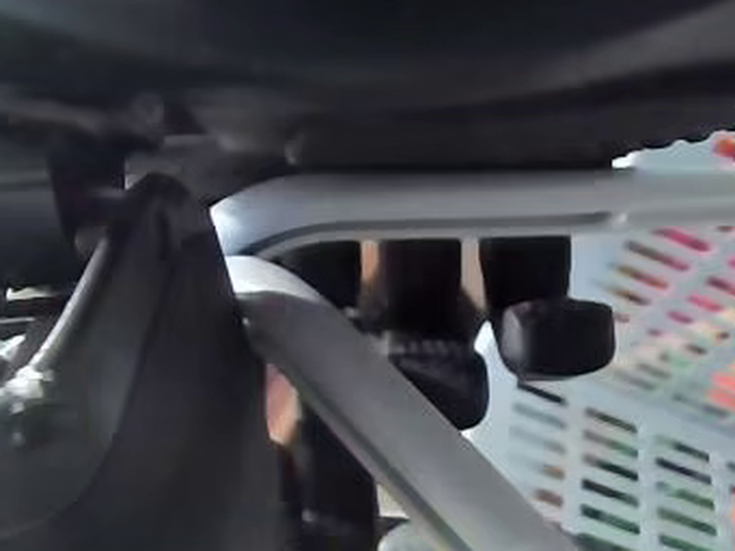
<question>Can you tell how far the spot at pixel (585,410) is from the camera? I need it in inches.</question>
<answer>Estimated at 13.4 in.</answer>
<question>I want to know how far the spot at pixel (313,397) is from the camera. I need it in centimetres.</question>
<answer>It's roughly 8.3 cm from the lens.</answer>
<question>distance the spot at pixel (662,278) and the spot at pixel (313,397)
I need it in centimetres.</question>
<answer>About 26.6 cm.</answer>
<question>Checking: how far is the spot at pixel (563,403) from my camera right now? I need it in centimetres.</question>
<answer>About 33.7 cm.</answer>
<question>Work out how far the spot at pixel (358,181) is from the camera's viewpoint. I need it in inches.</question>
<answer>It's about 3.4 in away.</answer>
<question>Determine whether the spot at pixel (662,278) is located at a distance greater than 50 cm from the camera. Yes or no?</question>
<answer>no</answer>
